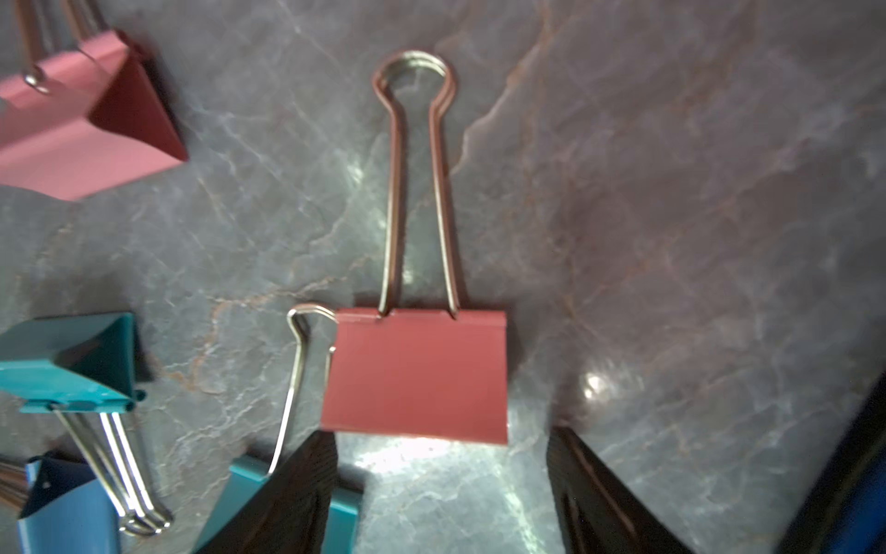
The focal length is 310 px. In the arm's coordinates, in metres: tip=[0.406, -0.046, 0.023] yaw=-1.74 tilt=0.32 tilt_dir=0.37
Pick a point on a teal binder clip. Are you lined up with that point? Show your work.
Teal binder clip: pixel (250, 472)
Going straight down, the gripper lands at: (444, 426)
Error right in the picture: about -0.070 m
Error up in the picture: about -0.021 m
Picture right, in the arm's axes = (cos(yaw), sin(yaw)) = (cos(-1.74), sin(-1.74)) = (-0.168, -0.986)
Picture up, in the arm's axes = (-sin(yaw), cos(yaw)) = (0.986, -0.168)
Move = error right * picture right + error up * picture up = -0.070 * (-0.168, -0.986) + (-0.021) * (0.986, -0.168) = (-0.009, 0.073) m
New position = tip + move = (0.406, -0.046) + (-0.009, 0.073) = (0.397, 0.027) m
Distance to move = sqrt((-0.009)^2 + 0.073^2) = 0.074 m
Lined up (within 0.02 m)? 0.074 >= 0.02, so no
